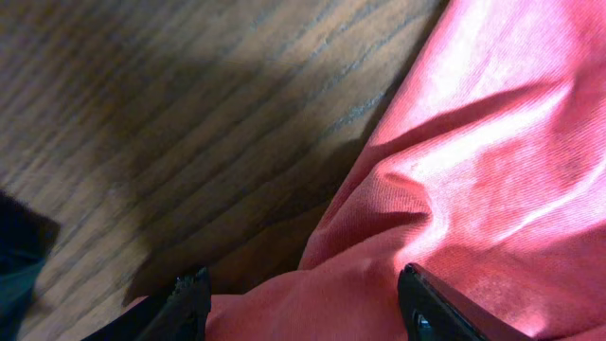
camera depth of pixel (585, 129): 0.101 metres
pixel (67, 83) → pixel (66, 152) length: 0.028 metres
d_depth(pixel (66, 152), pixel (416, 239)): 0.026 metres
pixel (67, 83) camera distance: 0.122 metres
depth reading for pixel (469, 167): 0.110 metres
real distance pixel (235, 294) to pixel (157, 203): 0.050 metres
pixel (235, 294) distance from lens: 0.130 metres
